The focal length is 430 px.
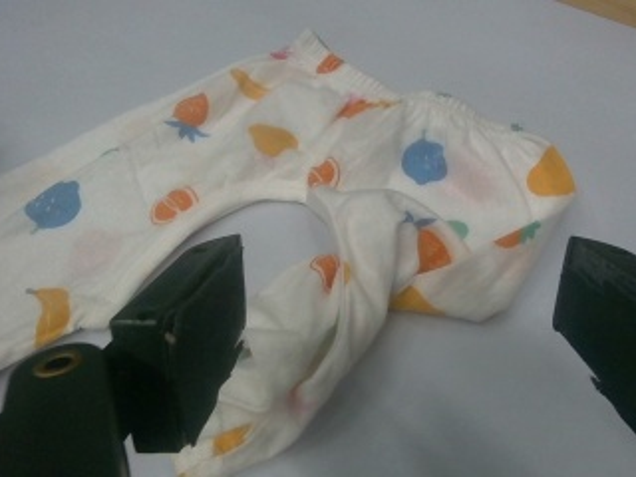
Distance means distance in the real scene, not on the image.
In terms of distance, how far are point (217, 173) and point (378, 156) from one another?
9.4 centimetres

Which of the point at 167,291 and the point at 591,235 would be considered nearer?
the point at 167,291

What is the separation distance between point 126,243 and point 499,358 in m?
0.192

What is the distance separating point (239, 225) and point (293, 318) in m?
0.078

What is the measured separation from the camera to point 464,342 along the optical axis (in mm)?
181

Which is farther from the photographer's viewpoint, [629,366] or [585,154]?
[585,154]

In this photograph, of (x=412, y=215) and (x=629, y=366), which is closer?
(x=629, y=366)

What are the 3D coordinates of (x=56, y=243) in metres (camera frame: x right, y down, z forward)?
(-0.137, 0.003, 0.241)

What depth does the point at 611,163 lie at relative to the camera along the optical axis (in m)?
0.229

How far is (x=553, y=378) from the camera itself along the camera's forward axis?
16.7cm

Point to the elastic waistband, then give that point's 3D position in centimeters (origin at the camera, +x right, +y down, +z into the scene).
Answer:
[414,98], at (5.8, -8.4, 25.5)

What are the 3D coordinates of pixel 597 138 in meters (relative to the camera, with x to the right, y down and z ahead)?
(0.166, -0.060, 0.241)

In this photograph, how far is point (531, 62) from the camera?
290 mm

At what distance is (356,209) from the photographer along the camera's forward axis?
188mm

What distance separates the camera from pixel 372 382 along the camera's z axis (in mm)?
177

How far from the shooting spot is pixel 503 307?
0.610 ft

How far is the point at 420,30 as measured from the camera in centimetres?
32.6

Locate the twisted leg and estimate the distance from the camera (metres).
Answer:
[324,328], 0.174 metres

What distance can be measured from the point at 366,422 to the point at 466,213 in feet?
0.380
